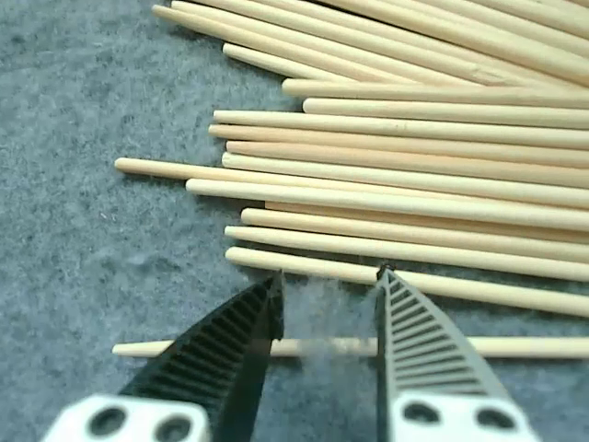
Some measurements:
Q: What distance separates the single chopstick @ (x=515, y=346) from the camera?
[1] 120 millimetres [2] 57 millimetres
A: 1
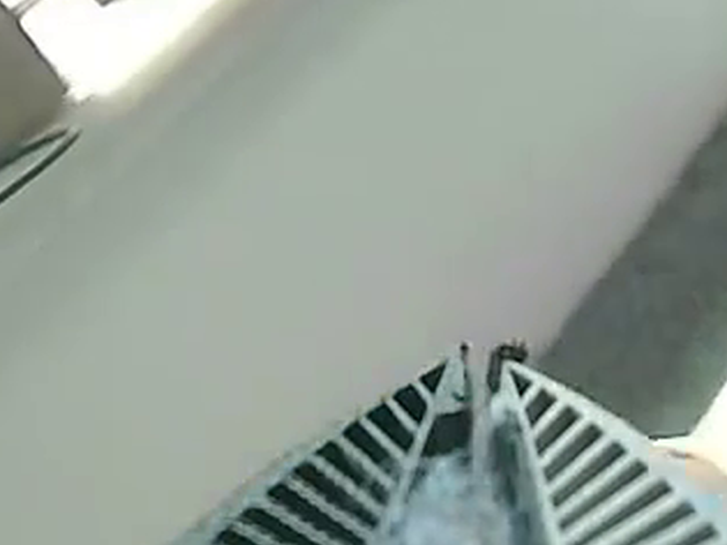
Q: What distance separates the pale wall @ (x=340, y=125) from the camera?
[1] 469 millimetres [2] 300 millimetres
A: 1
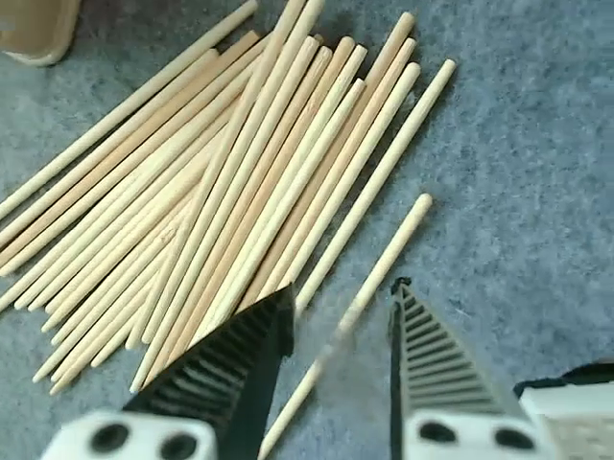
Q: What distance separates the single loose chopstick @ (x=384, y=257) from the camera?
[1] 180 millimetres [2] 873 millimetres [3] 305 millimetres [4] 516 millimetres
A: 1
